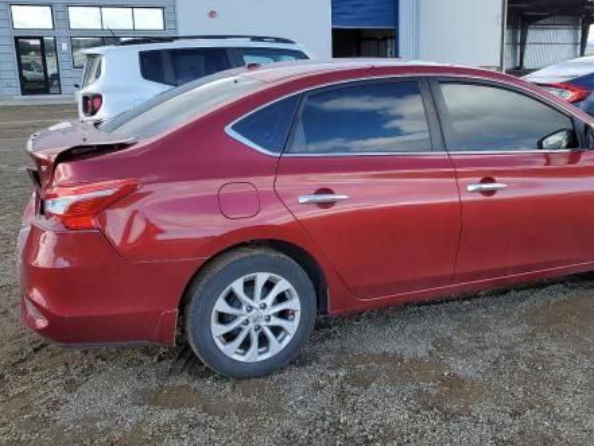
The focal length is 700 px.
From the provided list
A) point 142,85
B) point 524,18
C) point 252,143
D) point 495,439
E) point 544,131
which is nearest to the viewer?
point 495,439

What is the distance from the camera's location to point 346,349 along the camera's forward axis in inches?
159

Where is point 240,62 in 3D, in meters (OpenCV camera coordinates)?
(-0.75, -2.15, 9.40)

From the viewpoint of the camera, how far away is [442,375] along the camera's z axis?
366cm

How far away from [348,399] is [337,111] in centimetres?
153

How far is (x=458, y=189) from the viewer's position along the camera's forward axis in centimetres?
396

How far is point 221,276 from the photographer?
3.53m

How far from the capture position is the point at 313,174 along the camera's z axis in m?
3.65

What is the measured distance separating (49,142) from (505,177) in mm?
2623

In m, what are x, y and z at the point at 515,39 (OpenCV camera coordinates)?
(13.19, -11.08, 41.43)

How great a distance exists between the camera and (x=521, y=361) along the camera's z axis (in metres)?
3.78

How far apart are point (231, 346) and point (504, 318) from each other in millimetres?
1812

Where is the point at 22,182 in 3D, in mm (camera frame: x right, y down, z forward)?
(-3672, -542, 9616)

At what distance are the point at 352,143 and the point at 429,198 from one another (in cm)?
54

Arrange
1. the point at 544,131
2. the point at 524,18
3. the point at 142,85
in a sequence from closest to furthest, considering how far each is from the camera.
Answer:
the point at 544,131 → the point at 142,85 → the point at 524,18

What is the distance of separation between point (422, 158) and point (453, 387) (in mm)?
1272

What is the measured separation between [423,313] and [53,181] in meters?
2.39

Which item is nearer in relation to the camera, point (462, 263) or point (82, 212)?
point (82, 212)

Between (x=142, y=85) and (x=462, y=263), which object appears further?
(x=142, y=85)

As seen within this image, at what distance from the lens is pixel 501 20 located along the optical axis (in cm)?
3060

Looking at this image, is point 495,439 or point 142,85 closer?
point 495,439

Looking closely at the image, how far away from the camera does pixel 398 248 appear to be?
12.7ft

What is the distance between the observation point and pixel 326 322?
14.7ft
